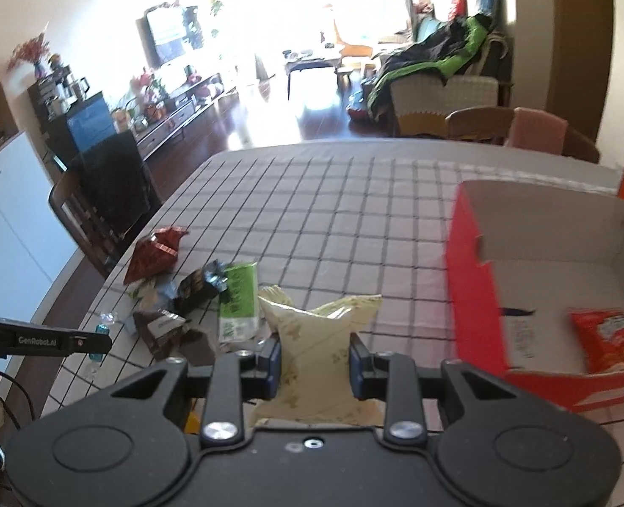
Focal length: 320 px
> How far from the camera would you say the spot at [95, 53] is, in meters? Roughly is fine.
1.9
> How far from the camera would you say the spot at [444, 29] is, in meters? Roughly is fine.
1.6
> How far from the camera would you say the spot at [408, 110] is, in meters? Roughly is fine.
1.8
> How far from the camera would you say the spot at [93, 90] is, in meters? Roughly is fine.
1.8
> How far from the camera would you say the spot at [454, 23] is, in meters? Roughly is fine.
1.5
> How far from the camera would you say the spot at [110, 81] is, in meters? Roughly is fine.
2.1
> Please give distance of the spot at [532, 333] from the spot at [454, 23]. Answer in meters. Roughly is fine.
2.2
